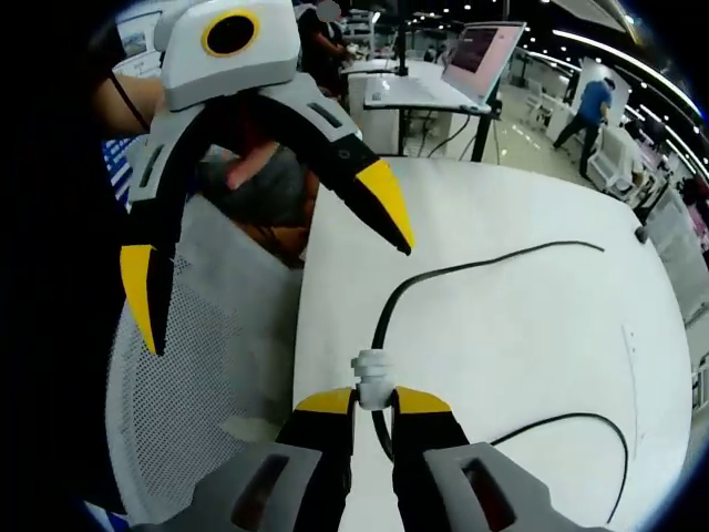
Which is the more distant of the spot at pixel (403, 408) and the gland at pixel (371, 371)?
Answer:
The gland at pixel (371, 371).
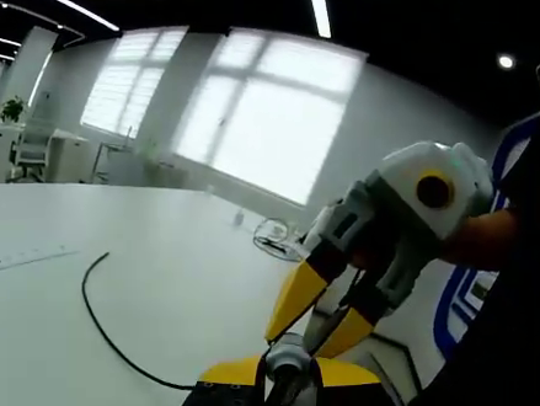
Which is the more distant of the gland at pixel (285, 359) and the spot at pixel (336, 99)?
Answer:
The spot at pixel (336, 99).
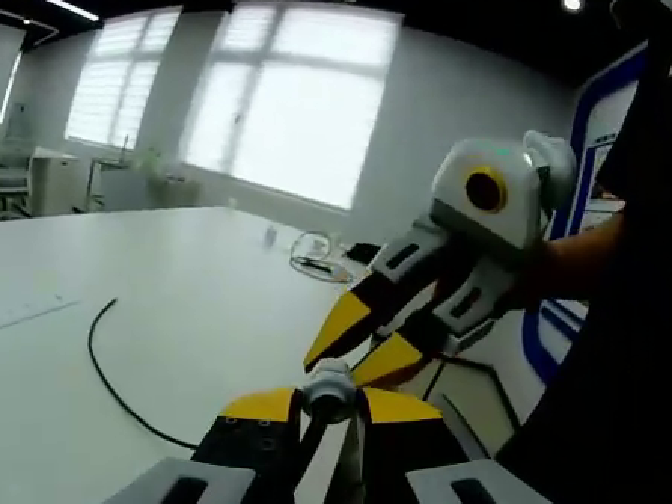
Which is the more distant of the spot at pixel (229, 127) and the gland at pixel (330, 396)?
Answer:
The spot at pixel (229, 127).
